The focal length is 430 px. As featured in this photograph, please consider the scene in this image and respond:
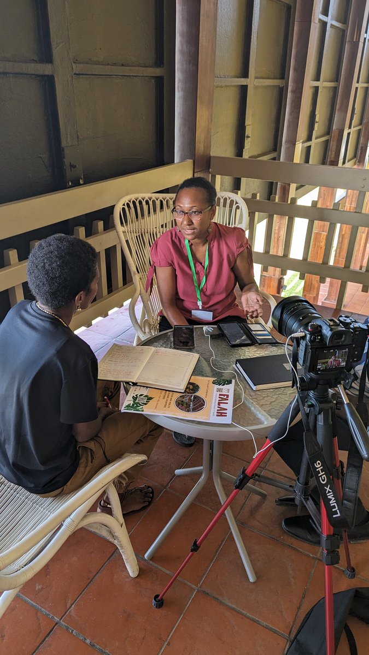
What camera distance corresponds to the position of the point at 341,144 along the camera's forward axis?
7.55m

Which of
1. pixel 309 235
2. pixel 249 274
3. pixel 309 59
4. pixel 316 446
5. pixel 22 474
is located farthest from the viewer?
pixel 309 59

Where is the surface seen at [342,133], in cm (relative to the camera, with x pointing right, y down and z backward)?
(277, -340, -748)

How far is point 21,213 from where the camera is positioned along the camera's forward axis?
1.84m

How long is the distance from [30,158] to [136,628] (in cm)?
202

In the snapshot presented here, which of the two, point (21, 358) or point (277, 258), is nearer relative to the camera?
point (21, 358)

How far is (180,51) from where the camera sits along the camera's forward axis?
279cm

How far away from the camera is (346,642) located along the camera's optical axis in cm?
125

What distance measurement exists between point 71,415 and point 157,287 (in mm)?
1123

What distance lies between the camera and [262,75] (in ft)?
15.9

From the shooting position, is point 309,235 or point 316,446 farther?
point 309,235

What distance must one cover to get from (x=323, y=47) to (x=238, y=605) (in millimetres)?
6745

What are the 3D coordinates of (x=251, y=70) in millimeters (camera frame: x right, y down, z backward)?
(691, -2663, -4422)

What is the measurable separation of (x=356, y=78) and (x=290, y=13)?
9.11 ft

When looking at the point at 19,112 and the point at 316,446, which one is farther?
the point at 19,112

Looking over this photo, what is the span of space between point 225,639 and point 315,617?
274mm

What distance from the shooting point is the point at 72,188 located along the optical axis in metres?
2.11

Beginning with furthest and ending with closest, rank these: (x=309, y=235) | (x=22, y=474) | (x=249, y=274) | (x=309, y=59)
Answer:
(x=309, y=59) > (x=309, y=235) > (x=249, y=274) > (x=22, y=474)

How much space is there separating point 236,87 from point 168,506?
163 inches

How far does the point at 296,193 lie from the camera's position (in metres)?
6.55

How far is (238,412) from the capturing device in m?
1.23

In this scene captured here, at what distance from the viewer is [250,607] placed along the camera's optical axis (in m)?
1.34

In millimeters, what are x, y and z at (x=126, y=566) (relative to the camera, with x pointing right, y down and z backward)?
(-199, 814, -1450)
